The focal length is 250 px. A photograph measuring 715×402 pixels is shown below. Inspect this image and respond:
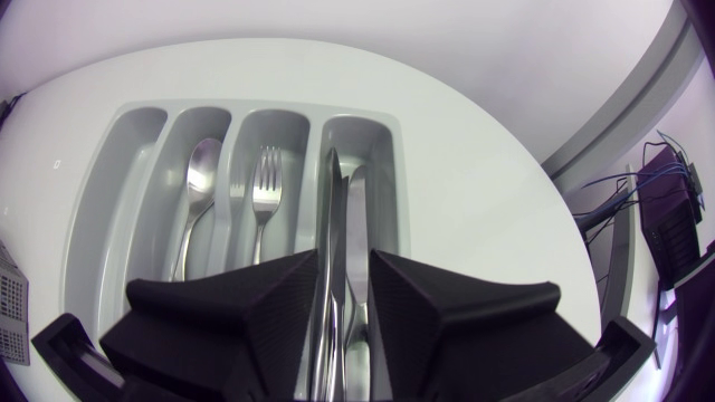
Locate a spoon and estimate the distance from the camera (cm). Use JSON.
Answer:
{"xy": [201, 168], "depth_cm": 19.6}

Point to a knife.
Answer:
(333, 201)

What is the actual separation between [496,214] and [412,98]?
18.0 cm

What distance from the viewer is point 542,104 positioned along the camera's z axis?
0.439m

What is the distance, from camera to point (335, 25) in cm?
34.8

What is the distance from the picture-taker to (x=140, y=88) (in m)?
0.262

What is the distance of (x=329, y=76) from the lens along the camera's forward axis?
308mm

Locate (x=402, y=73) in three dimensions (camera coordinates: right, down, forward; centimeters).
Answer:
(8.1, -16.9, 33.8)

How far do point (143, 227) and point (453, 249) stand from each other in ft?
0.868

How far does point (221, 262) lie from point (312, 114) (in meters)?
0.133

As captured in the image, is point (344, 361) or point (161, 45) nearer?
point (344, 361)

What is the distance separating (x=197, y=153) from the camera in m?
0.197

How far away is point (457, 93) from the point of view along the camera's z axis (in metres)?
0.340

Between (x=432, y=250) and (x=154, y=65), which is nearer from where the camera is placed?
(x=432, y=250)

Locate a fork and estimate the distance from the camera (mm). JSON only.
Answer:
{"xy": [265, 178], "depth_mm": 212}

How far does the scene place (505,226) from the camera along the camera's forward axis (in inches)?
9.54

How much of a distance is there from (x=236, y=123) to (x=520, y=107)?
1.885 feet

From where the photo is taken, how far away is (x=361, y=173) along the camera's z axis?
23.7 centimetres

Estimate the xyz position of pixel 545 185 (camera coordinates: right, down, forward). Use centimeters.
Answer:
(28.6, -0.4, 28.5)

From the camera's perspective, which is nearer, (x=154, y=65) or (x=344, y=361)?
(x=344, y=361)
